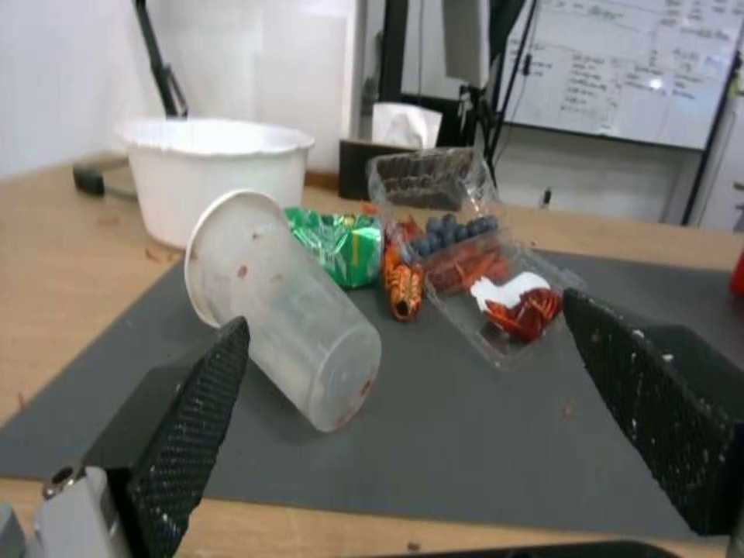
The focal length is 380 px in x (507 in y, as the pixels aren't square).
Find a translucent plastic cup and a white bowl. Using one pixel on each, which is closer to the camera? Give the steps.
Translucent plastic cup: at (279, 310), depth ≈ 22.9 cm
White bowl: at (213, 170), depth ≈ 38.5 cm
Comparison: 22.9 < 38.5
Answer: translucent plastic cup
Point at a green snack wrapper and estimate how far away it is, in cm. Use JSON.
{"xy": [337, 244], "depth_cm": 37.8}
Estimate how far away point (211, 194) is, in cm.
39.7
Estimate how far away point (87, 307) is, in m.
0.325
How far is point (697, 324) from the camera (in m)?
0.414
